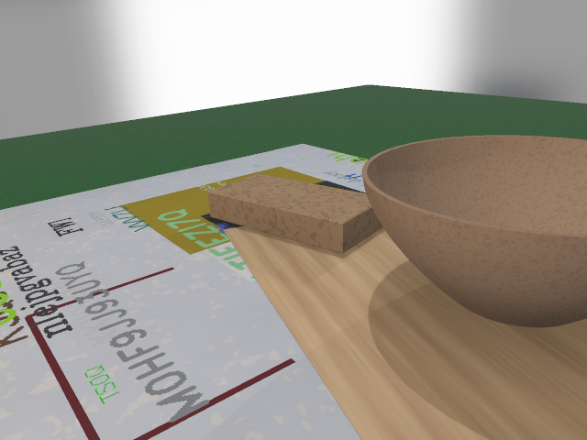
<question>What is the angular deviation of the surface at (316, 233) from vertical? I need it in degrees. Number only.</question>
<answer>0</answer>
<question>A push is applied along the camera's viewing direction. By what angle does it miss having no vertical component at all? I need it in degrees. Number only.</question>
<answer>21</answer>
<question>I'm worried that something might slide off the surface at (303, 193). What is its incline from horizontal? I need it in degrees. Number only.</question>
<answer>0</answer>
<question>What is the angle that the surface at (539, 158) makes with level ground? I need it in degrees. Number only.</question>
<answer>67</answer>
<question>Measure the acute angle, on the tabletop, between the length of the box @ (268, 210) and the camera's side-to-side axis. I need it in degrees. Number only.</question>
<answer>38</answer>
